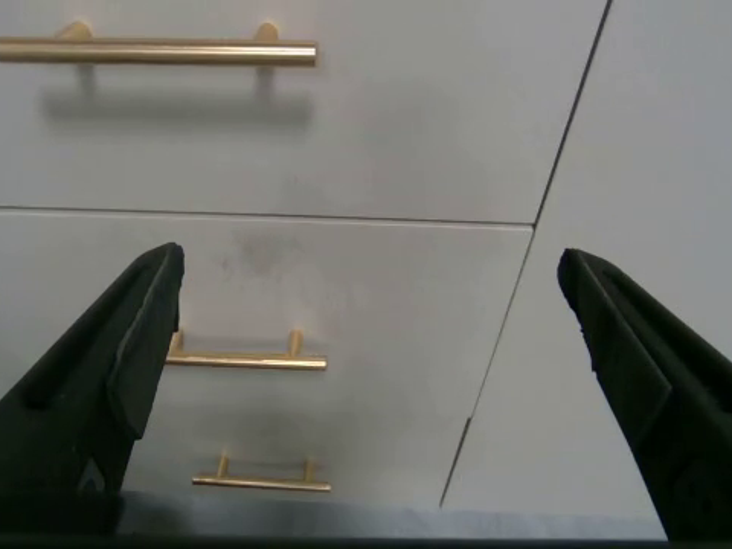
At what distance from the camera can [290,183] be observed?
0.988 ft

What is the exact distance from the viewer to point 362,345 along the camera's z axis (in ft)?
1.376

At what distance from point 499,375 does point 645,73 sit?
27.2 cm

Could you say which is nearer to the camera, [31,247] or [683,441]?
[683,441]

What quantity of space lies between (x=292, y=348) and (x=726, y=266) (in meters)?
0.326

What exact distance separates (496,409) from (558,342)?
0.111 metres

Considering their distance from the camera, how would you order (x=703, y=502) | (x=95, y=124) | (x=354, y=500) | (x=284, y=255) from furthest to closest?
(x=354, y=500), (x=284, y=255), (x=95, y=124), (x=703, y=502)

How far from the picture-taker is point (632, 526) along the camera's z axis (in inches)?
27.86

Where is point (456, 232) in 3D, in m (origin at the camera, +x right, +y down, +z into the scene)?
(0.059, -0.028, 0.334)

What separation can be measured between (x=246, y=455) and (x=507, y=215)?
1.380ft

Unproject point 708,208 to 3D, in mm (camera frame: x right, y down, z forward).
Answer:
(218, -43, 330)

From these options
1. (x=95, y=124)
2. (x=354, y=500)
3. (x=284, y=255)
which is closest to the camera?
(x=95, y=124)

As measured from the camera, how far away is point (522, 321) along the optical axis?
15.76 inches

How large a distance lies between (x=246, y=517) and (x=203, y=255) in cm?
49.6

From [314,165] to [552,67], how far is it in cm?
13.7

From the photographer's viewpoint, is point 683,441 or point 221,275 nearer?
point 683,441

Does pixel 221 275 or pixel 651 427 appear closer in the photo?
pixel 651 427

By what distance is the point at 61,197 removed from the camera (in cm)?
29.8

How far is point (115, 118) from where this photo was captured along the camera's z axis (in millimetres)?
263

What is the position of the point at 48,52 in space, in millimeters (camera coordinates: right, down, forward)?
(-148, -103, 221)

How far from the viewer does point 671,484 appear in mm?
86

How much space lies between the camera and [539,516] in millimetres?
702

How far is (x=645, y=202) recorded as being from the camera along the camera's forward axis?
32.4 cm
